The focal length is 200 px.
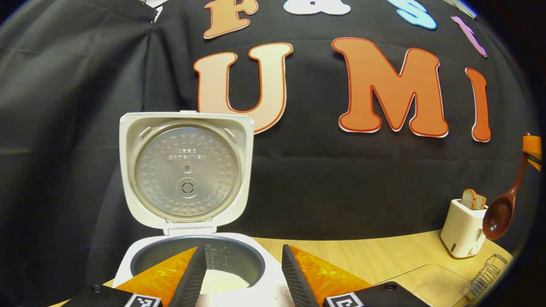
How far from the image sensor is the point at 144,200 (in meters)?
0.298

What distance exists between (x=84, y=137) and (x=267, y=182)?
0.625 metres

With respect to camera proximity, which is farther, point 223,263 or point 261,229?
point 261,229

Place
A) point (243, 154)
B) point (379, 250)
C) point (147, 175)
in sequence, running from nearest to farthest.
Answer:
1. point (147, 175)
2. point (243, 154)
3. point (379, 250)

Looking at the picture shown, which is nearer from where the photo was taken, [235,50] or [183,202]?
[183,202]

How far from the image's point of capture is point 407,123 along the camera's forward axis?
45.3 cm

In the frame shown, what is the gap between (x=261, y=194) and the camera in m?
0.570

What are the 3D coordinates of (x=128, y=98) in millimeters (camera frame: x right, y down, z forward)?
(-553, -259, 602)

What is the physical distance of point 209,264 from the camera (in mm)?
340

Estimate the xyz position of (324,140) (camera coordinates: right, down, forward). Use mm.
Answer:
(138, -40, 512)

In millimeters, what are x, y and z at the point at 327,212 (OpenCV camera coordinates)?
(167, 196, 555)

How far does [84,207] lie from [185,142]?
0.508m

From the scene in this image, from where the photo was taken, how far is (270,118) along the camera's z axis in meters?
0.530

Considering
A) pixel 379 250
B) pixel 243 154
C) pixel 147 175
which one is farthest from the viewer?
pixel 379 250

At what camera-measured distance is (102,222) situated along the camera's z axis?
1.482 feet

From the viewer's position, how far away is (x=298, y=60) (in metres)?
0.497

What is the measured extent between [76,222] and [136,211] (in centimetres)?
39.8

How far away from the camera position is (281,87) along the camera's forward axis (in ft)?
1.696

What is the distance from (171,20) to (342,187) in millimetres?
1079

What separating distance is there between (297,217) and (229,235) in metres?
0.276

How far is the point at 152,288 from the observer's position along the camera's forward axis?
6.8 centimetres

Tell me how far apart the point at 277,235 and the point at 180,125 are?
0.491m
